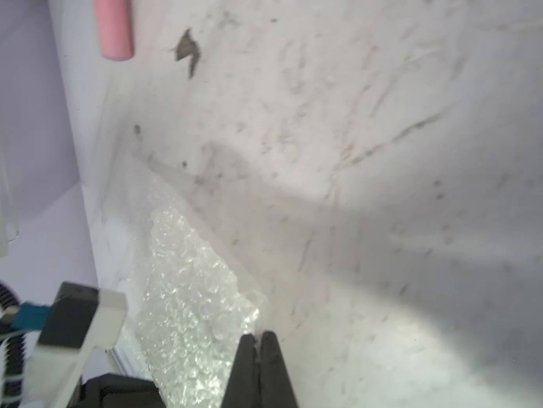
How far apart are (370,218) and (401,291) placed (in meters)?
0.026

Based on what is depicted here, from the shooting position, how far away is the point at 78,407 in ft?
0.572

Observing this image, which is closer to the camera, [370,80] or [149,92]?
[370,80]

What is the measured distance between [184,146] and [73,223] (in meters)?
0.566

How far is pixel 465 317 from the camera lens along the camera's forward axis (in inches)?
3.36

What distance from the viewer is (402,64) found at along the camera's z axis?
85 millimetres

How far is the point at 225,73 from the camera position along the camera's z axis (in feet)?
0.476

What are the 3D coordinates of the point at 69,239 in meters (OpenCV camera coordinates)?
(-0.469, 0.076, 0.583)

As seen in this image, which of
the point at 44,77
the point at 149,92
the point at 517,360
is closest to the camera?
the point at 517,360

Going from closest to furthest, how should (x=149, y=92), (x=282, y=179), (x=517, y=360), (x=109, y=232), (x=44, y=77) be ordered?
(x=517, y=360) < (x=282, y=179) < (x=149, y=92) < (x=109, y=232) < (x=44, y=77)

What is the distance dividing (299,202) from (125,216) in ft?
0.976

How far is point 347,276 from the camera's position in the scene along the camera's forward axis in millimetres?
112

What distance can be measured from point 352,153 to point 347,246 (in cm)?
3.5

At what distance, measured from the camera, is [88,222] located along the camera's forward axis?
22.44 inches

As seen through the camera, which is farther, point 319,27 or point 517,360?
point 319,27

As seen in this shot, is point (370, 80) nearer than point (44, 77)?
Yes

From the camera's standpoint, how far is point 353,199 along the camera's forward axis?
10.5cm

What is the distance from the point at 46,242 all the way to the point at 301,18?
0.694 m

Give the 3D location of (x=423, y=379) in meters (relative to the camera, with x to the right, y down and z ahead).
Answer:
(0.053, 0.058, 0.098)

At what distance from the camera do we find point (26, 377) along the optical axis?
0.155m

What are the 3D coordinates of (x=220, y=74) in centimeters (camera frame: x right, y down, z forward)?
(-3.0, -6.9, 14.8)

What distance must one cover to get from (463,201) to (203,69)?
14.8cm

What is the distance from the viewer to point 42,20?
51.0cm
